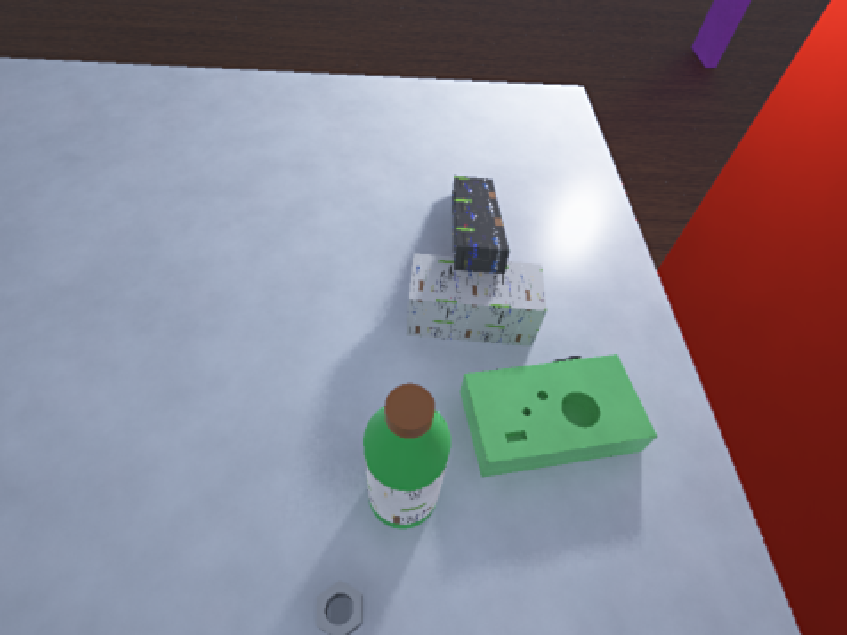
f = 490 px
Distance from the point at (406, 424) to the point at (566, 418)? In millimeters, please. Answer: 226
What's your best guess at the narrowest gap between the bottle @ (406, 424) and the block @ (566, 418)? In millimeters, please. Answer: 40
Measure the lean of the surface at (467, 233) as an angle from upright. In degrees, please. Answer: 71
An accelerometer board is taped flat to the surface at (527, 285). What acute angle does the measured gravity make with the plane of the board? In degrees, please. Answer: 90
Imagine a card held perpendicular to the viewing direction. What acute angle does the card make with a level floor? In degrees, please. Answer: 37
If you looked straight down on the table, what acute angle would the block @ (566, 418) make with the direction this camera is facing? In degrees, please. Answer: 75
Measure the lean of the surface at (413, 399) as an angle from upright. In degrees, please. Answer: 90
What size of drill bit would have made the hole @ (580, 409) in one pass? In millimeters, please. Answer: 35
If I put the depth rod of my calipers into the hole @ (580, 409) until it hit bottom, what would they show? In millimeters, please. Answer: 22
